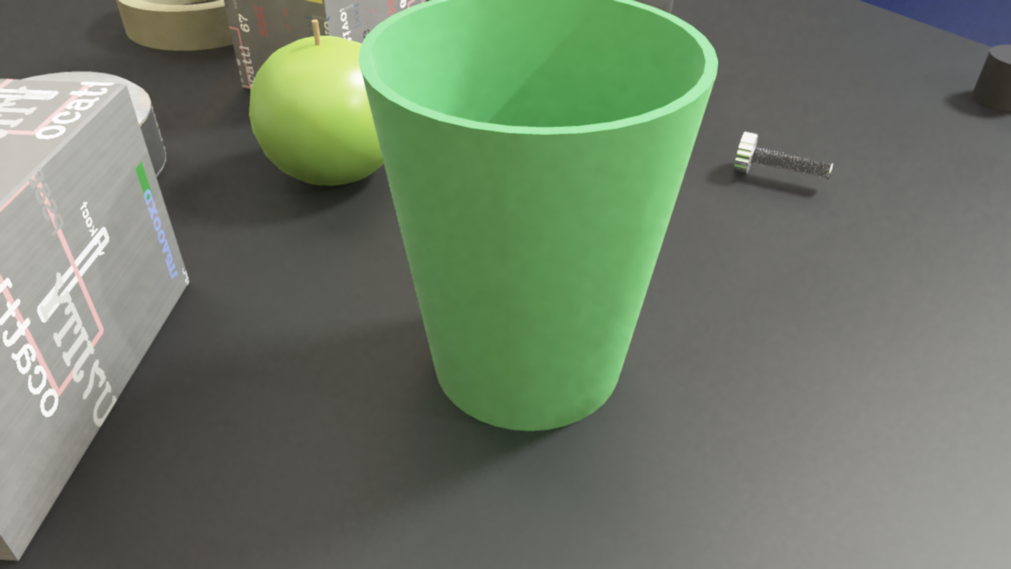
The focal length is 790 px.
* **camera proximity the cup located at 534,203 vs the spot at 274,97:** The cup located at 534,203.
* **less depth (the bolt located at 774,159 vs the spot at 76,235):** The spot at 76,235.
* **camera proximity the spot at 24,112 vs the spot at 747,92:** The spot at 24,112.
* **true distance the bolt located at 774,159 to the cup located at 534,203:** 22 cm.
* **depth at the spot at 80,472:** 24 cm.
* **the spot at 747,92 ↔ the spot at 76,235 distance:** 35 cm.
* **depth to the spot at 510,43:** 25 cm.
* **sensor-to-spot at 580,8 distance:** 24 cm.
